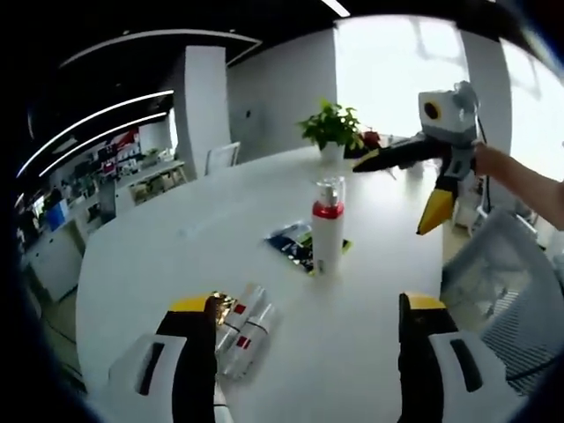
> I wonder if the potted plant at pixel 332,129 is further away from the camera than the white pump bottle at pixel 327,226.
Yes.
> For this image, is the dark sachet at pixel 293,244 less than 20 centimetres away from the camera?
No.
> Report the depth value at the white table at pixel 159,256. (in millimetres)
Roughly 362 millimetres.
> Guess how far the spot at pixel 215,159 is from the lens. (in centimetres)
Roughly 110.5 centimetres.
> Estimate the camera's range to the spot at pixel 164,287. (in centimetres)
Roughly 27.8 centimetres.
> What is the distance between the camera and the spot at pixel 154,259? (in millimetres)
Roughly 350 millimetres.
